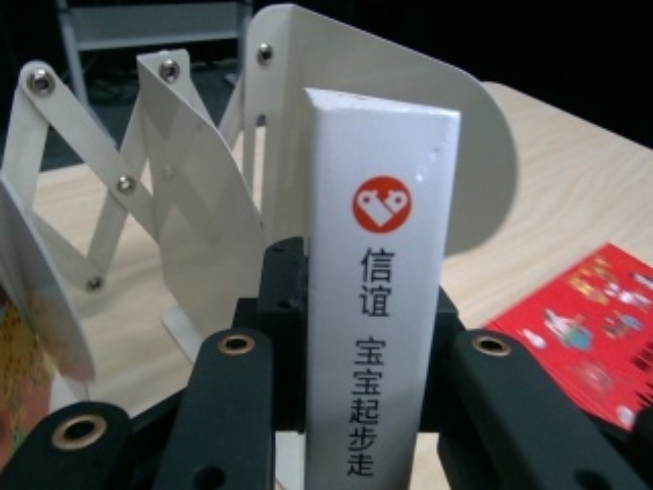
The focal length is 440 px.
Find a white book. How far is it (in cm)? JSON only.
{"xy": [382, 139], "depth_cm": 5.4}
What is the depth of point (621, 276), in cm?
33.4
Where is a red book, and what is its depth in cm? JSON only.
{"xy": [627, 337], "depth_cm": 28.7}
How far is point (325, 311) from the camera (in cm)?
6.2
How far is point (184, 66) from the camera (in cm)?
19.3
